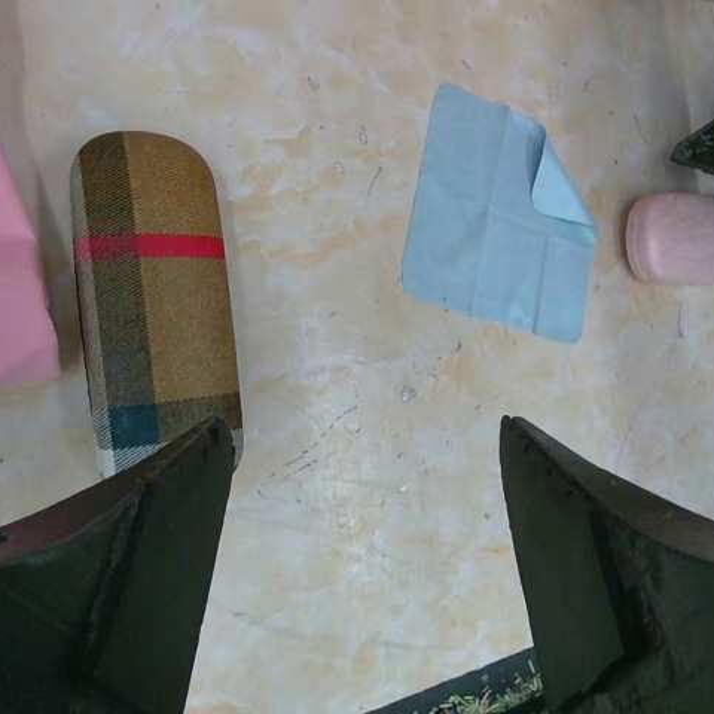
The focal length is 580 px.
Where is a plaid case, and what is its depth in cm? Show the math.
Pixel: (149, 234)
Edge pixels: (81, 307), (227, 292)
Span in pixels = √((227 − 81)² + (307 − 292)²) = 147 px
True span ≈ 5.9 cm
Depth = focal length × true span ÷ span in pixels = 580 × 5.9 ÷ 147 = 23.3 cm
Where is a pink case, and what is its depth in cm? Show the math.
Pixel: (693, 238)
Edge pixels: (708, 197), (708, 283)
Span in pixels = 283 − 197 = 86 px
True span ≈ 5.8 cm
Depth = focal length × true span ÷ span in pixels = 580 × 5.8 ÷ 86 = 39.1 cm
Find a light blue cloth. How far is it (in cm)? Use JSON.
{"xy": [502, 231], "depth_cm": 36.0}
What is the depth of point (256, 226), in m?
0.295
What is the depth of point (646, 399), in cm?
40.6
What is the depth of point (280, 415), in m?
0.295
